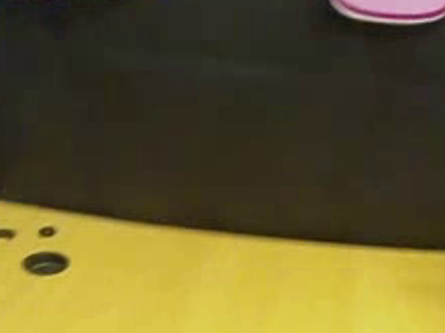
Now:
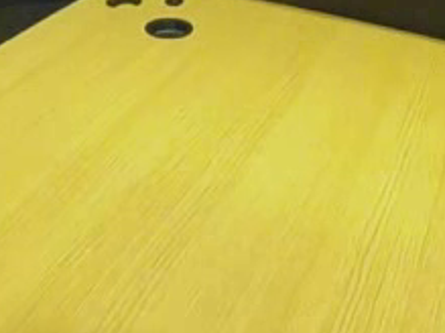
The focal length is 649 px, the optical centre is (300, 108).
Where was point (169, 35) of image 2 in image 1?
[48, 270]
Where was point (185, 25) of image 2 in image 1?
[62, 258]
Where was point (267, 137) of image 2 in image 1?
out of view
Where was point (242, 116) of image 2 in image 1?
out of view
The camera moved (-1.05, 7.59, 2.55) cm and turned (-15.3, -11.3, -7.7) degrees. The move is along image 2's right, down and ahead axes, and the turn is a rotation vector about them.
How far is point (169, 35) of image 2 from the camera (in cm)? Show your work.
In image 1: (48, 270)
Lens distortion: too large to triangulate
Depth ≈ 71.6 cm
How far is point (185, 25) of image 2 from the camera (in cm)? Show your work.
In image 1: (62, 258)
Lens distortion: too large to triangulate
Depth ≈ 74.5 cm
